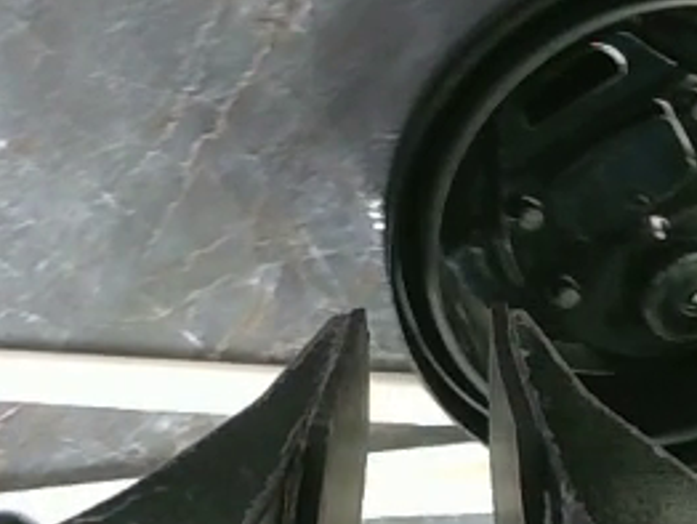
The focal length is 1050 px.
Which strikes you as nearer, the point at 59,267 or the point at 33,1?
the point at 33,1

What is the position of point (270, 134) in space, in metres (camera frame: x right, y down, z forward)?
(-0.013, -0.022, 0.184)

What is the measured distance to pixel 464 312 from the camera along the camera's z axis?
0.175 metres

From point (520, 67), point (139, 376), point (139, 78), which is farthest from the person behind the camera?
point (139, 376)

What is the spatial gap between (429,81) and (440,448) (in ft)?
0.245

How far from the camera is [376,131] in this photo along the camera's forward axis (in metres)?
0.184

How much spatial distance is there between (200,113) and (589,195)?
68 mm

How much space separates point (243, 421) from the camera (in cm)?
10.4

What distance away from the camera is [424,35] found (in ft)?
0.578

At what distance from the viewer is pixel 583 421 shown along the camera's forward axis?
10.1 centimetres

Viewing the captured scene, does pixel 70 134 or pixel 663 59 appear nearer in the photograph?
pixel 663 59

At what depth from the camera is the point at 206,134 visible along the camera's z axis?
18.4 centimetres

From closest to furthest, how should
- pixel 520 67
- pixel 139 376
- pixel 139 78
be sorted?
1. pixel 520 67
2. pixel 139 78
3. pixel 139 376

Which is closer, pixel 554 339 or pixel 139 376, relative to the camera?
pixel 554 339

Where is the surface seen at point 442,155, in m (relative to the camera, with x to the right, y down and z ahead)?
(0.015, -0.017, 0.162)

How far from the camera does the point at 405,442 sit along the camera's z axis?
0.210 meters

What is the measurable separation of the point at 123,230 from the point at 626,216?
8.9cm

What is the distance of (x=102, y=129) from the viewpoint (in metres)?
0.183

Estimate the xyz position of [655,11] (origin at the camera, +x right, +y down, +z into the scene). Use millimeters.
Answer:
(47, -38, 154)

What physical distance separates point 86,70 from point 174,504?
111mm

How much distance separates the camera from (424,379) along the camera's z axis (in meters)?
0.173

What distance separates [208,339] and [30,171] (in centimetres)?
4.5
